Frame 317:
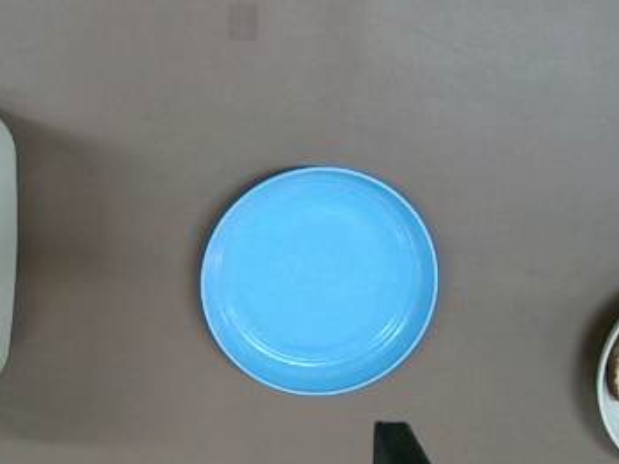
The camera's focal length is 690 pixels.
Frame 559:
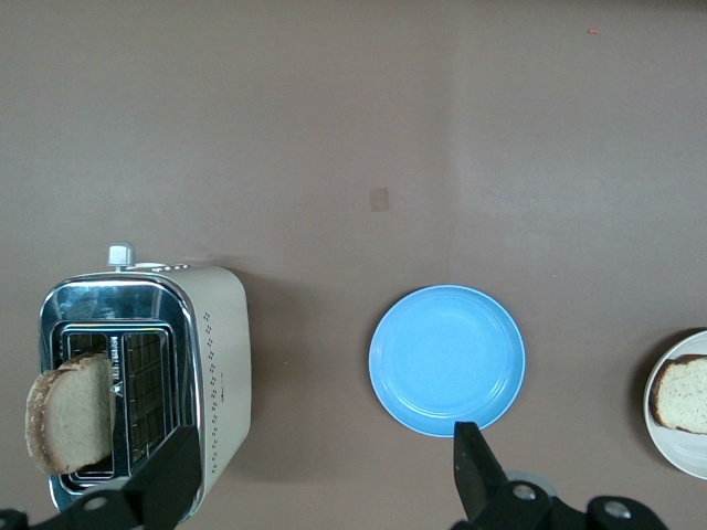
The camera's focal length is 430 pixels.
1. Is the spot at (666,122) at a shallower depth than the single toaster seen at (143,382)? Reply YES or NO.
NO
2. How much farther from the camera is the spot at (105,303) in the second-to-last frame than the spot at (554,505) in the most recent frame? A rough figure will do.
49 centimetres
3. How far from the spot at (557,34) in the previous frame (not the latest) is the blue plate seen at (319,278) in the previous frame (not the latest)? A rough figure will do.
28 centimetres
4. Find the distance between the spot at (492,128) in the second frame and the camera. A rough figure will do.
55 centimetres
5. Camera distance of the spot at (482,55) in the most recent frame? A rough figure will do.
54 centimetres
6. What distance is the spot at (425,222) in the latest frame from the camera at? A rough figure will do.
56 centimetres
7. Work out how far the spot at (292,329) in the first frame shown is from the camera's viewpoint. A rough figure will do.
61 centimetres
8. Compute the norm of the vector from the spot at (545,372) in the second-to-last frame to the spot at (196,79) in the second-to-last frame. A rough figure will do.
41 centimetres
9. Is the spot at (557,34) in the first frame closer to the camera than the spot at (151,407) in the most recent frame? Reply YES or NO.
NO
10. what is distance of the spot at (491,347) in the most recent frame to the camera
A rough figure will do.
56 centimetres
